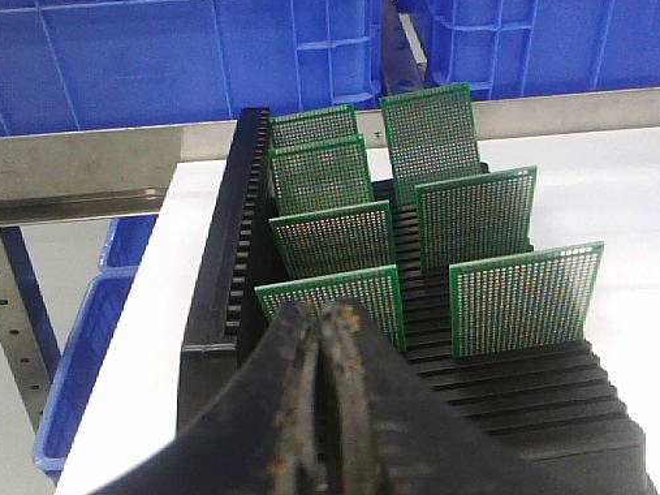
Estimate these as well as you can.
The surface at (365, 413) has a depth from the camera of 8.0 centimetres.
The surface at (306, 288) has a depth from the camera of 27.3 centimetres.
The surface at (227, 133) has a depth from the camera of 57.5 centimetres.
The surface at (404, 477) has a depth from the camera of 6.3 centimetres.
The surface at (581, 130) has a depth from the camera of 59.2 centimetres.
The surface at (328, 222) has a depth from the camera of 32.0 centimetres.
